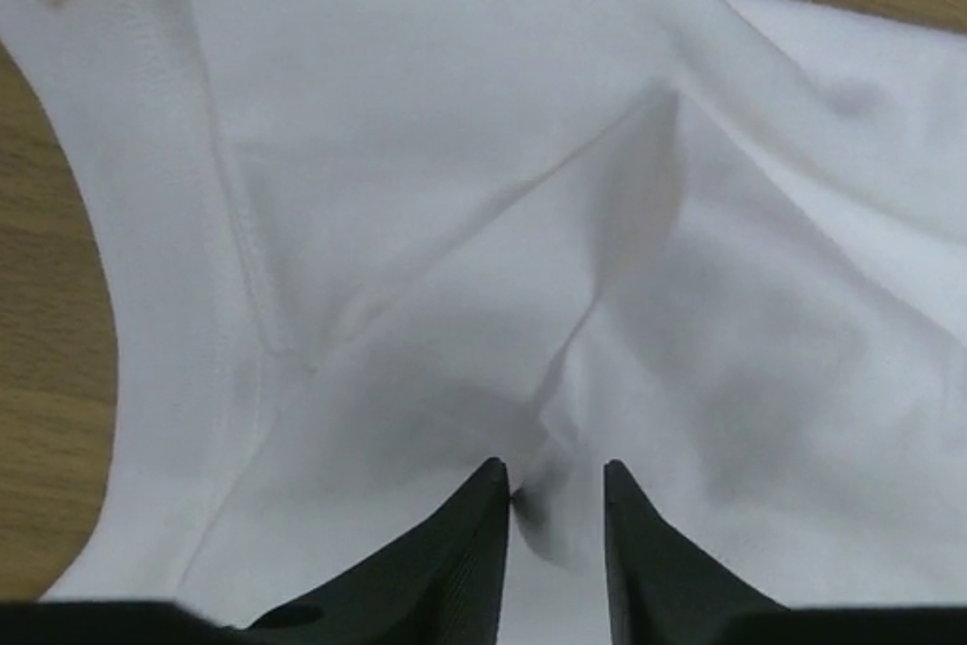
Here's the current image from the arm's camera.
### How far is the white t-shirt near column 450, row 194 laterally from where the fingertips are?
Left by 1.9 cm

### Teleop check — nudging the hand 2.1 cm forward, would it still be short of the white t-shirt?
Yes

